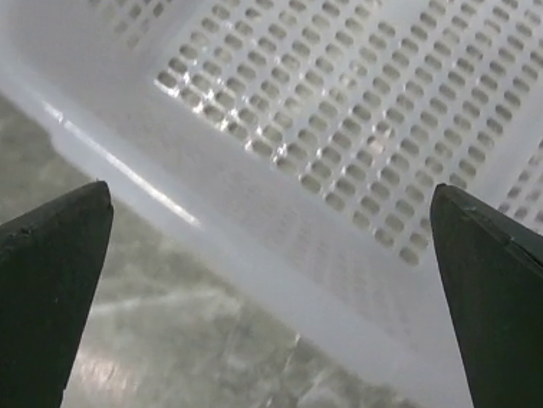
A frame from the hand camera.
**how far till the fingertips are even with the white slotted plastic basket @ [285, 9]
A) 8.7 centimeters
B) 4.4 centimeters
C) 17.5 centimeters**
C)

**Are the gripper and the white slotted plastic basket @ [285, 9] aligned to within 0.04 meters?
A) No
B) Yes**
A)

